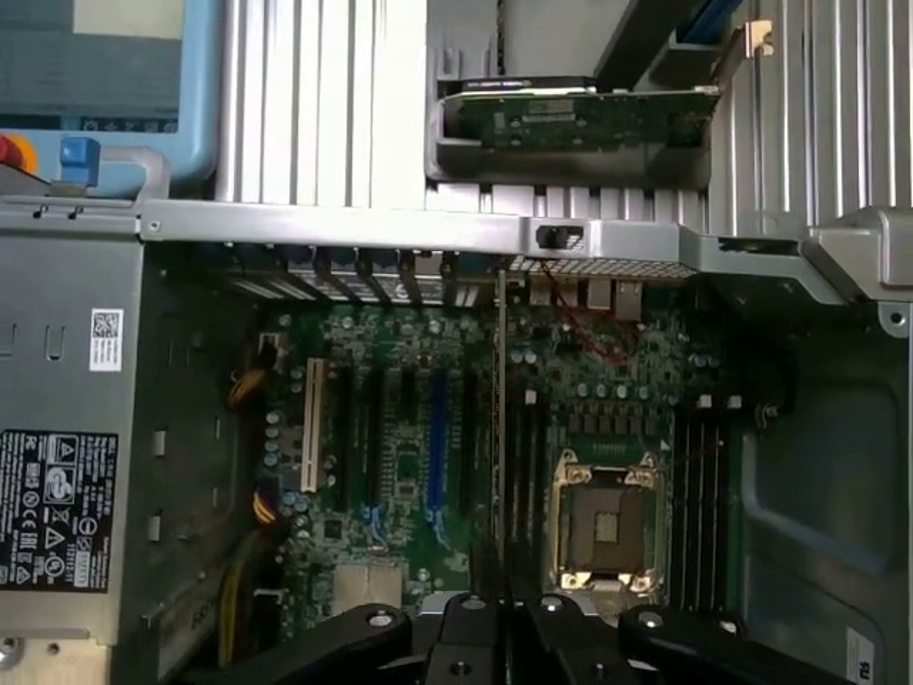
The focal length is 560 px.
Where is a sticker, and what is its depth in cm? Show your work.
Location: (59, 477)
Edges: (59, 433), (59, 591)
Apparent size = 591 - 433 = 158 px
True size ≈ 6.4 cm
Distance from the camera = focal length × true size / apparent size = 560 × 6.4 / 158 = 22.7 cm
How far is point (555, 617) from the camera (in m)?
0.102
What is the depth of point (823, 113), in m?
0.416
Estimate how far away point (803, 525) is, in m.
0.317
